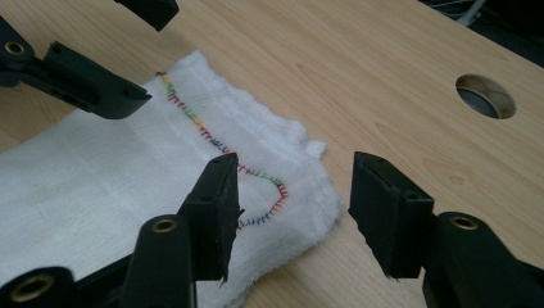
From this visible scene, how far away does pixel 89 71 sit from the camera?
11.2 centimetres

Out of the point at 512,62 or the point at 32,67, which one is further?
the point at 512,62

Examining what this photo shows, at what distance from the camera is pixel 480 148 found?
19.7 cm

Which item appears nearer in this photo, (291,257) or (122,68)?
(291,257)

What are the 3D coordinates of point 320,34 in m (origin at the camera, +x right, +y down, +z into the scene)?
(0.043, -0.105, 0.244)

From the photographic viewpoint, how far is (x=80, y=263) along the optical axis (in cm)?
11.8

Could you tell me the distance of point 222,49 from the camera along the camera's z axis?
217 millimetres

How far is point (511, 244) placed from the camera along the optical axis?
0.161m

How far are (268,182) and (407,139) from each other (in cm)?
10.7

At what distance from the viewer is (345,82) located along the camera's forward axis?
0.214 m

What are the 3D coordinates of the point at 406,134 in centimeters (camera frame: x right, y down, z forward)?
(9.4, -1.4, 19.5)

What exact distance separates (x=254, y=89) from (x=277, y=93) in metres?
0.017

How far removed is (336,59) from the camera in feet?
0.747

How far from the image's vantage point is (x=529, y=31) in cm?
154.3

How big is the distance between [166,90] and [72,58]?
0.056m

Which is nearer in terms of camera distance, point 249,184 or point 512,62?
point 249,184

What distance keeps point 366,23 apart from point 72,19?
247 millimetres

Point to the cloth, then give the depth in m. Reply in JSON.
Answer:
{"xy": [128, 173], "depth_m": 0.143}
